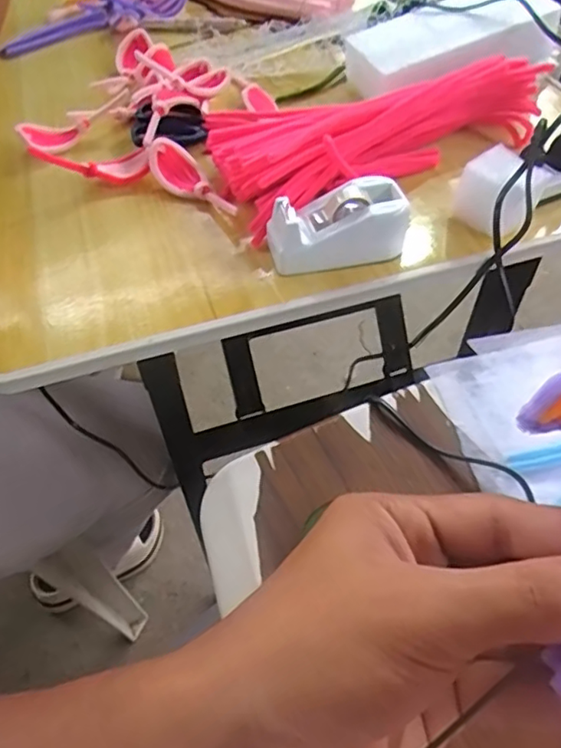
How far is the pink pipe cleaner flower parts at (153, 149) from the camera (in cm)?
59.1
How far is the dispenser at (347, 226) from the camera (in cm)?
44.6
